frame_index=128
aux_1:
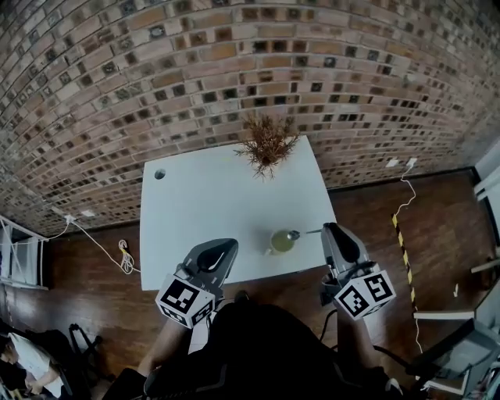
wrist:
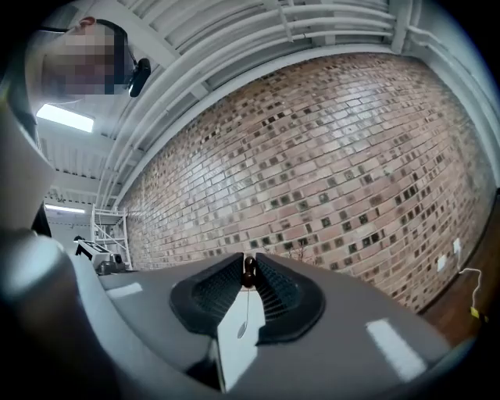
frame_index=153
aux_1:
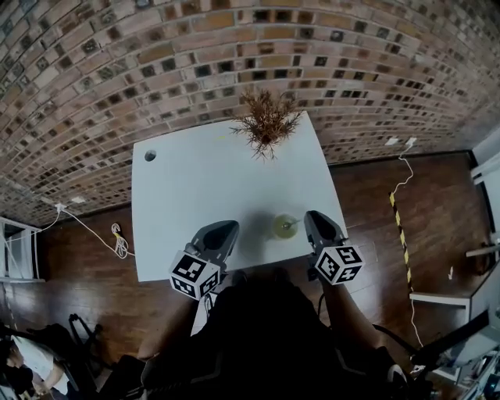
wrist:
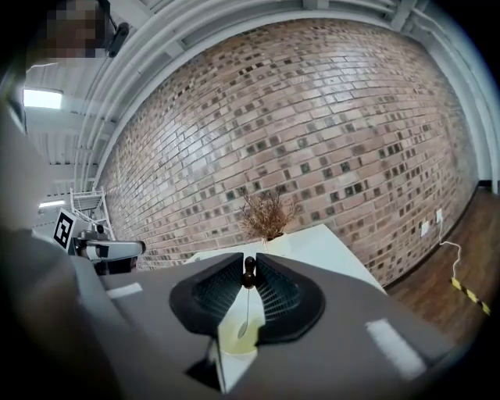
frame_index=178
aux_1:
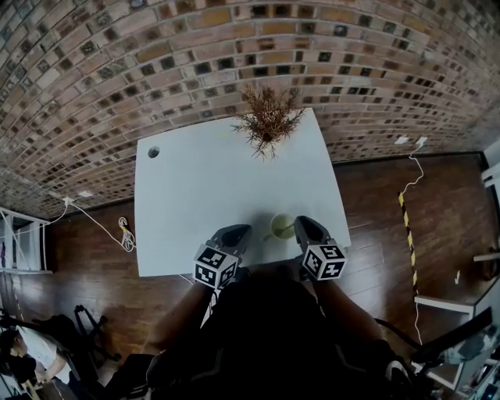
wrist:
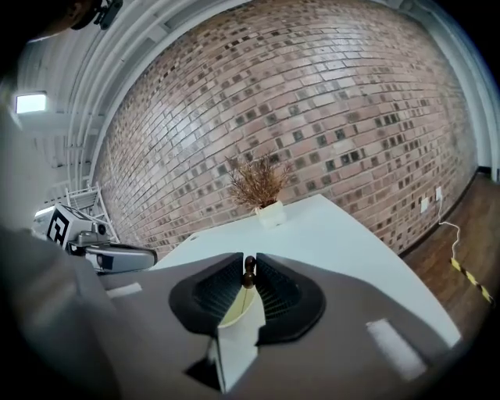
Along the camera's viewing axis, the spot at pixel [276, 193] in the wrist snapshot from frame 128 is 65.1 centimeters out.
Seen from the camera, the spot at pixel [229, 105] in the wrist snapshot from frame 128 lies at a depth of 90.1 centimeters.
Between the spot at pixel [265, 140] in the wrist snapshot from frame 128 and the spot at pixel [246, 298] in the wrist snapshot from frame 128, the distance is 96.3 centimeters.
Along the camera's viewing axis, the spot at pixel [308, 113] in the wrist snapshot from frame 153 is 49.0 centimeters out.
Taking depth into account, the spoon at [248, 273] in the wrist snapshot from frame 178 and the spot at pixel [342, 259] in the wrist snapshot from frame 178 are 19.1 centimeters apart.
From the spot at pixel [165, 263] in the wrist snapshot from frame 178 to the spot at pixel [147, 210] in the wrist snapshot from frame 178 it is 68.1 centimeters.
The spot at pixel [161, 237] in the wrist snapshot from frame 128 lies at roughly 100.3 centimeters from the camera.
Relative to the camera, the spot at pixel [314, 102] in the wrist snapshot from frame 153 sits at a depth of 47.3 centimeters.
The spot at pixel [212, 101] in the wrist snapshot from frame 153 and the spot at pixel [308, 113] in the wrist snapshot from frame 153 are 57.5 centimeters apart.
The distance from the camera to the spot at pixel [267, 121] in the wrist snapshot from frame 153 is 54.5 centimeters.
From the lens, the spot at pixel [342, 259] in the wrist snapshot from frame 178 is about 17.2 centimeters away.
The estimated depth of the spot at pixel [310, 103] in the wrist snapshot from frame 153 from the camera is 47.9 centimeters.
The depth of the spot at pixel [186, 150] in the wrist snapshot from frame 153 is 68.1 centimeters.
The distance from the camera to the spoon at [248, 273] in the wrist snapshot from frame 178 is 10.0 centimeters.
